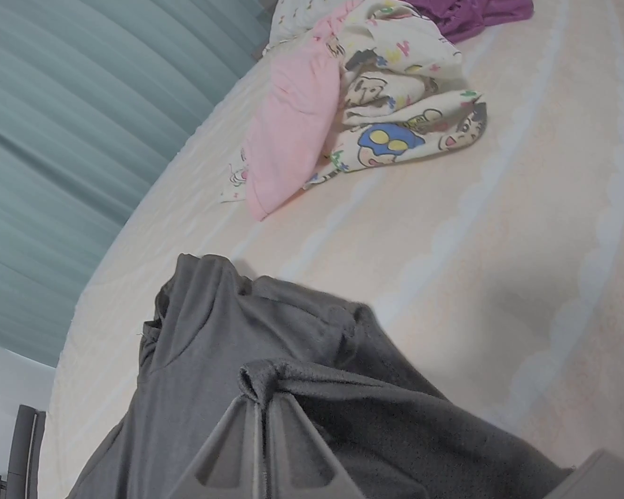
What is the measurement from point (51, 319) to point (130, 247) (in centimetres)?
162.1

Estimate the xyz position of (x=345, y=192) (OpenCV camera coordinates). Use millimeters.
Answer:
(28, -46, 199)

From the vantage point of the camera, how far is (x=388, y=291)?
13.9 centimetres

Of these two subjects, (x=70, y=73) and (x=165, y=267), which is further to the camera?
(x=70, y=73)

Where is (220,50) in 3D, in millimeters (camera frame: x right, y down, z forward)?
(-437, -1117, 1072)

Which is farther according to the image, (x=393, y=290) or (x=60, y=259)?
(x=60, y=259)

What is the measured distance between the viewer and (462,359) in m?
0.10

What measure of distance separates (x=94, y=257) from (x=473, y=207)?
1823mm

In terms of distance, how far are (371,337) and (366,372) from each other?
1.8cm

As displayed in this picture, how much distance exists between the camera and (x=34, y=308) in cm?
103.2

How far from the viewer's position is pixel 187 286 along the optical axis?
0.23 meters

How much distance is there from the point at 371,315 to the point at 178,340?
0.18m

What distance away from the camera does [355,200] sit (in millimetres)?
188

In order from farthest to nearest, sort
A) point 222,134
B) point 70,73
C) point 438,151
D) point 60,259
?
point 60,259 > point 70,73 > point 222,134 > point 438,151

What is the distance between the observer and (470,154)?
153 mm

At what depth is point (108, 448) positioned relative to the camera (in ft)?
0.58

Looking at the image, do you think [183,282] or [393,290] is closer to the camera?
[393,290]

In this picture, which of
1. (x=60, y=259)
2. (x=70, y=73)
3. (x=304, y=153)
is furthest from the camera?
(x=60, y=259)

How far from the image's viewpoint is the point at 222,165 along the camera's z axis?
1.374 feet

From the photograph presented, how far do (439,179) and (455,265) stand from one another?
2.46 inches

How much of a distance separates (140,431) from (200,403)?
0.344ft

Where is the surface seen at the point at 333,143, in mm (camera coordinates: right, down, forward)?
(21, -90, 203)

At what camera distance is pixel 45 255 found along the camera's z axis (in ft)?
3.22
